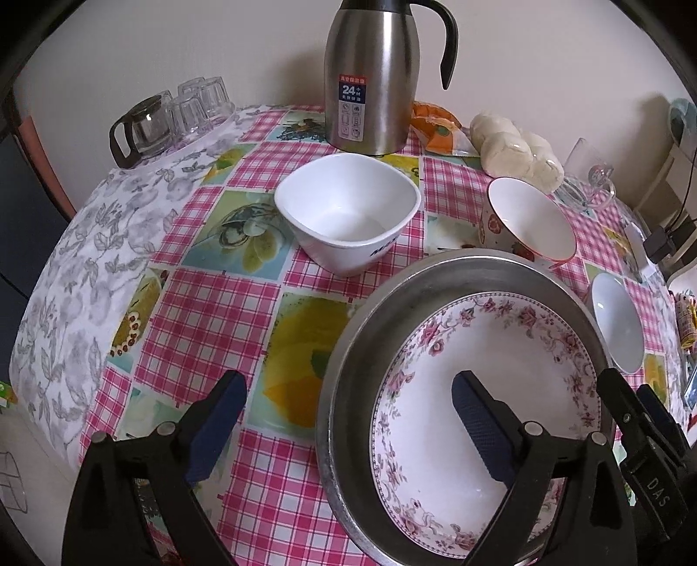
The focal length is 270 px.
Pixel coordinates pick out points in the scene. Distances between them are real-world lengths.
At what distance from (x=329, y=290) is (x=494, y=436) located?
0.591 feet

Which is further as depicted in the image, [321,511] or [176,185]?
[176,185]

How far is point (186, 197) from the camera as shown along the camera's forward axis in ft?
0.954

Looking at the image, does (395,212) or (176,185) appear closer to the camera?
(395,212)

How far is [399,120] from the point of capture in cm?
29.8

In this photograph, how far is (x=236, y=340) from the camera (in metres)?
0.207

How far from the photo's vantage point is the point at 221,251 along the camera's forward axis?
249 mm

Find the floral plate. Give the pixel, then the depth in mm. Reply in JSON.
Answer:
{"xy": [514, 348], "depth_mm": 172}

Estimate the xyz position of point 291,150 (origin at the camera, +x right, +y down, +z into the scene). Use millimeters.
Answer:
(-81, -215, 338)

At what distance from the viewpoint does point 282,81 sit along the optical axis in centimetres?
39.5

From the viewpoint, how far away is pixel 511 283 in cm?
17.2

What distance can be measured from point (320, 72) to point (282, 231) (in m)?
0.391

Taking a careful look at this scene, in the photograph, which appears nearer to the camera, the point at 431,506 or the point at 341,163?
the point at 431,506

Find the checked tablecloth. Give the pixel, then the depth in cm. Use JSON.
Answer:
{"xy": [201, 318], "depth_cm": 21.4}

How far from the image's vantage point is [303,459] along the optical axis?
0.166m

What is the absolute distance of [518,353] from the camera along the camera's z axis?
6.74 inches

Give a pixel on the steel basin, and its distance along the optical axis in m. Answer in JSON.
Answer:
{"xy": [349, 357], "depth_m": 0.146}

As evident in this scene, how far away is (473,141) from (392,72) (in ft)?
0.598

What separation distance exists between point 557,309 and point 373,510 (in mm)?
192

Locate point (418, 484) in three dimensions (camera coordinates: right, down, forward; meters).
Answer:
(0.044, 0.115, 0.133)
